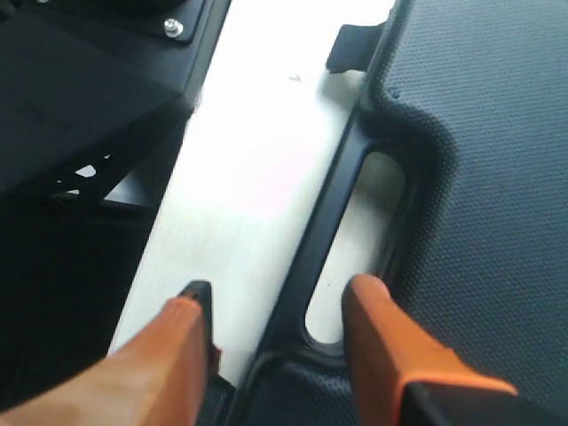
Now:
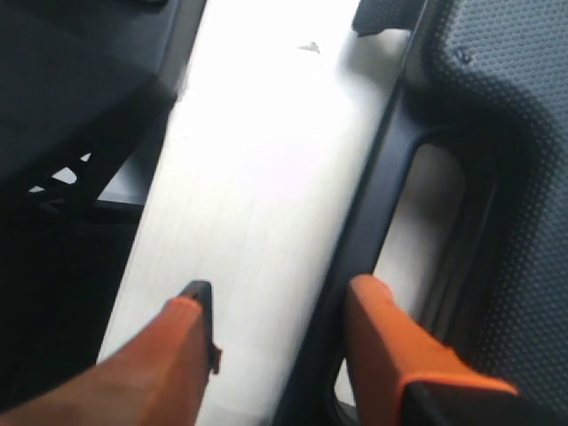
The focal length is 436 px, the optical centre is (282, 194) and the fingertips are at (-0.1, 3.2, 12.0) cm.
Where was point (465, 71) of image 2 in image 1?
[395, 103]
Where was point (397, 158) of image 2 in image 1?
[352, 161]
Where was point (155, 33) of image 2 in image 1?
[182, 63]
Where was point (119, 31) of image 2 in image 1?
[154, 59]
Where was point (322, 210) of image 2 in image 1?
[299, 198]
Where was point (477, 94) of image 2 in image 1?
[403, 118]
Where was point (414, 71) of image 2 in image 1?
[364, 101]
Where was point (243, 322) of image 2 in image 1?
[239, 279]
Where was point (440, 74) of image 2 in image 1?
[380, 104]
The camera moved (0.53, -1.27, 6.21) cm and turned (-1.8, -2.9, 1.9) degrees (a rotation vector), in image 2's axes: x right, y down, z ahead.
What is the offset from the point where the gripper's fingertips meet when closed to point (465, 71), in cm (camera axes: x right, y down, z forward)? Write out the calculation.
In image 1: (395, 103)
Lens distortion: small
Without the rotation = (395, 103) rotated by (1.8, 2.9, -1.9) degrees = (416, 83)
Parallax in x = 416 − 465 = -49 px
Pixels from centre = 416 − 282 = 134 px
Depth = (focal length × move right − pixels from centre × move ahead) / parallax = (436 × 0.53 − 134 × 6.21) / (-49) = (231.08 − 832.14) / (-49) = -601.06 / (-49) = 12.3 cm
Right of the camera = (x − centre x) × depth / focal length = (465 − 282) × 12.3 / 436 = 5.2 cm
Down from the camera = (y − centre y) × depth / focal length = (71 − 194) × 12.3 / 436 = -3.5 cm
From the fingertips = (right, down, depth) − fingertips = (5.2, -3.5, 12.3) − (-0.1, 3.2, 12.0) = (5.3, -6.7, 0.3) cm
Between the fingers? no
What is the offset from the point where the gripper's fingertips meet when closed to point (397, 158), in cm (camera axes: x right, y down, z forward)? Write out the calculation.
In image 1: (352, 161)
Lens distortion: small
Without the rotation = (352, 161) rotated by (1.8, 2.9, -1.9) degrees = (374, 144)
Parallax in x = 374 − 397 = -23 px
Pixels from centre = 374 − 282 = 92 px
Depth = (focal length × move right − pixels from centre × move ahead) / parallax = (436 × 0.53 − 92 × 6.21) / (-23) = (231.08 − 571.32) / (-23) = -340.24 / (-23) = 14.8 cm
Right of the camera = (x − centre x) × depth / focal length = (397 − 282) × 14.8 / 436 = 3.9 cm
Down from the camera = (y − centre y) × depth / focal length = (158 − 194) × 14.8 / 436 = -1.2 cm
From the fingertips = (right, down, depth) − fingertips = (3.9, -1.2, 14.8) − (-0.1, 3.2, 12.0) = (4.0, -4.4, 2.8) cm
Between the fingers? no
